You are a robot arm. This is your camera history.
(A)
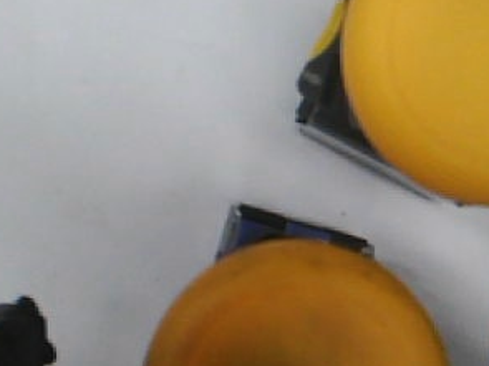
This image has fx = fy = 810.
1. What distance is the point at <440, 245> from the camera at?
0.173 metres
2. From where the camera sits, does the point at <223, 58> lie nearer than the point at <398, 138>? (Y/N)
N
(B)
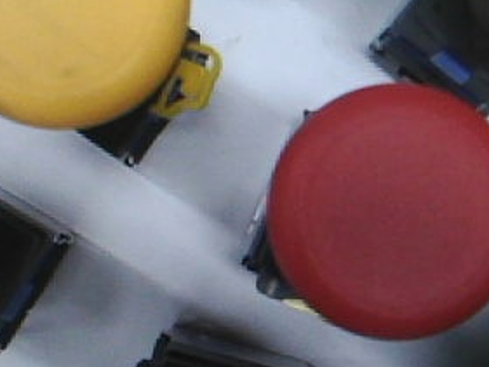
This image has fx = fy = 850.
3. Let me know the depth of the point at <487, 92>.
0.172 metres
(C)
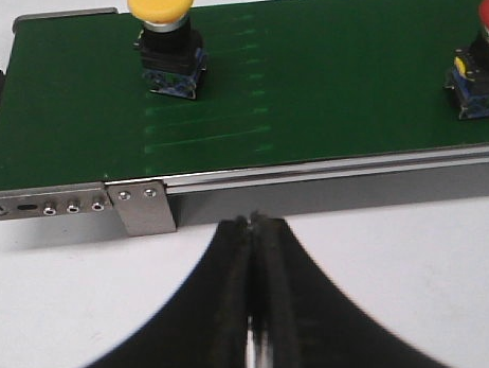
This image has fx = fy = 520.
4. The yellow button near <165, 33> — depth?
0.299 metres
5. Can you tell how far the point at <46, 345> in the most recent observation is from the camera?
0.336 metres
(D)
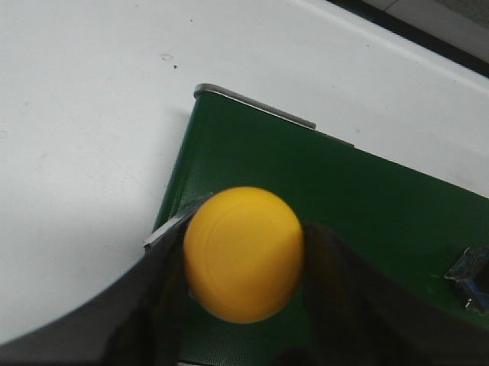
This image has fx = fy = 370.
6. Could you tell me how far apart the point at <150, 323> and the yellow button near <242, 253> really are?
0.037 metres
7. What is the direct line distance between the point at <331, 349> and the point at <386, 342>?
0.032 metres
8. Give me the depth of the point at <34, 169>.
0.254 metres
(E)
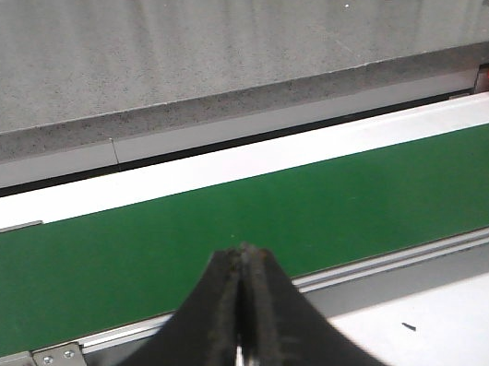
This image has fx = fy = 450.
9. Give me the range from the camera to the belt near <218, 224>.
0.450 metres
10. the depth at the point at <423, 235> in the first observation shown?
0.173 metres
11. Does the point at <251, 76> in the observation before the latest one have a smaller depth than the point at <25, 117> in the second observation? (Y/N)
N
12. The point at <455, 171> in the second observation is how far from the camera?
0.124 metres
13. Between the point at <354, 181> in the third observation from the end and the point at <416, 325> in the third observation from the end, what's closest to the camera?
The point at <416, 325> in the third observation from the end
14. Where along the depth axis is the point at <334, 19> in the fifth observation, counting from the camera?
0.820 metres
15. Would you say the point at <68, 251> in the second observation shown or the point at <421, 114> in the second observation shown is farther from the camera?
The point at <68, 251> in the second observation shown
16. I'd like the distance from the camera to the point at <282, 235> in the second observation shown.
0.124 metres
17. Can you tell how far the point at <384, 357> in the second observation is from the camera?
0.199 metres
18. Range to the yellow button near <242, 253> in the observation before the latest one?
0.111 metres
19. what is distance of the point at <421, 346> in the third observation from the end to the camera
0.327 metres
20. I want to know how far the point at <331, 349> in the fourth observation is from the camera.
0.096 metres
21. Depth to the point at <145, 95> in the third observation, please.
0.346 metres
